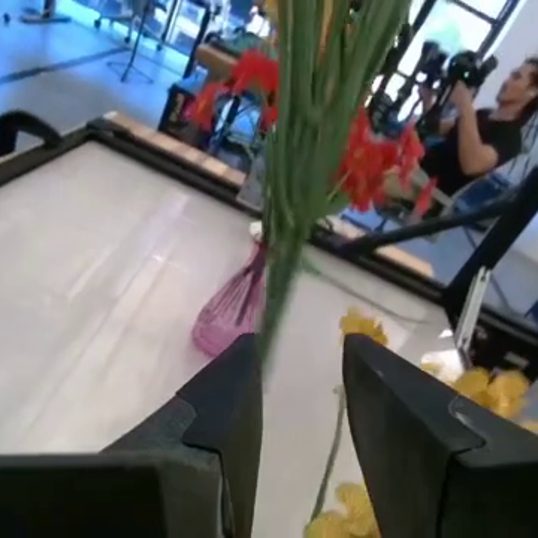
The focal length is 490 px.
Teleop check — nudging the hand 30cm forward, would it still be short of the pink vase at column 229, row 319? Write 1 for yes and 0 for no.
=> 1
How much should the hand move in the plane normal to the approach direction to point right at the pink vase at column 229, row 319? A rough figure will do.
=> left: 4cm, then down: 18cm
